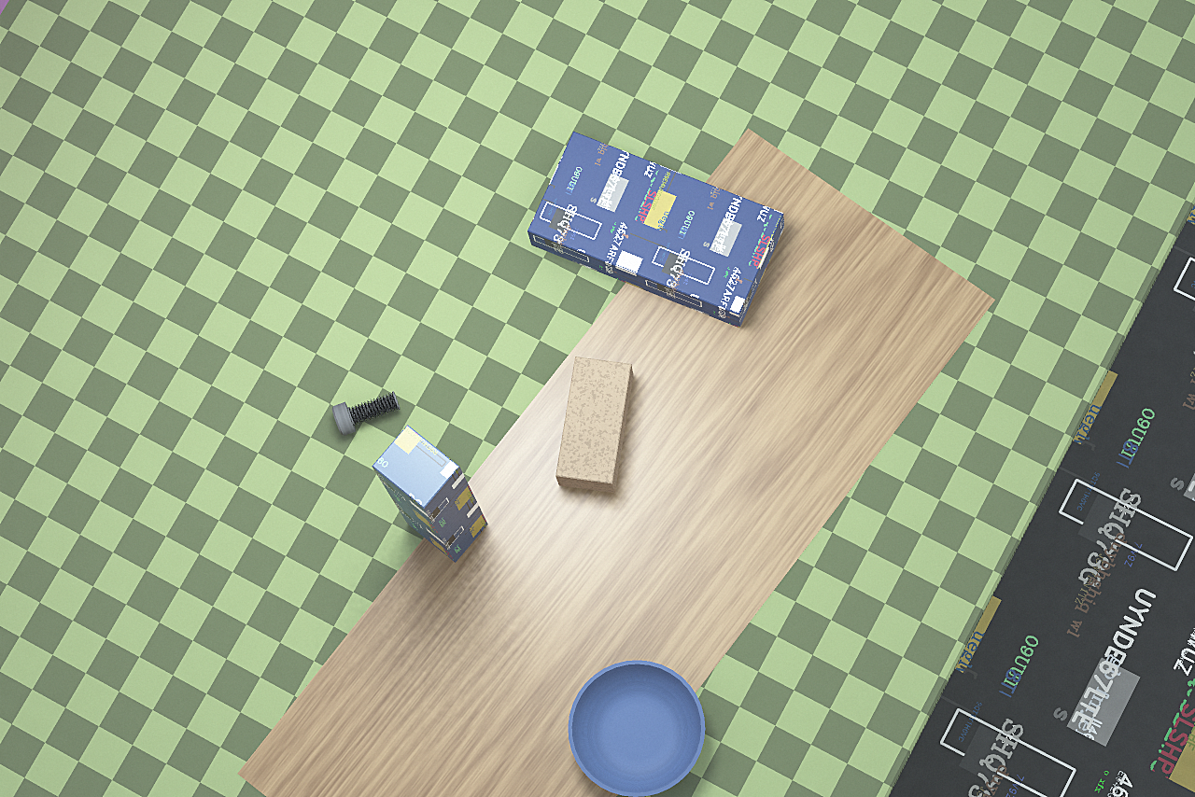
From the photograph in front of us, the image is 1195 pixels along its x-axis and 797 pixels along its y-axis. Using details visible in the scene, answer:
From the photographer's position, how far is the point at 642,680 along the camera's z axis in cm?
212.6

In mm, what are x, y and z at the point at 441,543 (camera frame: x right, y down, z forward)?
(-118, 109, 2118)

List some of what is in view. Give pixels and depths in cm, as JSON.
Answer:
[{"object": "bolt", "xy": [362, 412], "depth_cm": 218.8}]

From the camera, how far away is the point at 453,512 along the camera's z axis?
2063mm

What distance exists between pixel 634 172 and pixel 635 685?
40.2 cm

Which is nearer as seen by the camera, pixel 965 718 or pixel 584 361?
pixel 584 361

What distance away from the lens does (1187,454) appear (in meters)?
2.806

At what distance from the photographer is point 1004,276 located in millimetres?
2200

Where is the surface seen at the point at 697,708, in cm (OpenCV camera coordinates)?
(7.5, 23.2, 210.3)

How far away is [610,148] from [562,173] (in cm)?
4.2

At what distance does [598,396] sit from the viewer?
2162 millimetres

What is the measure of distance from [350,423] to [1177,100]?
2.300 ft

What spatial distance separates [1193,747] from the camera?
2.730 m

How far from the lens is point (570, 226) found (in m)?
2.195

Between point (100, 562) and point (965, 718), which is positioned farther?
point (965, 718)

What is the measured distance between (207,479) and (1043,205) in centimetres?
69.0

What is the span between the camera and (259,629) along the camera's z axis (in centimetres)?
216.7

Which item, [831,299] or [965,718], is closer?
[831,299]
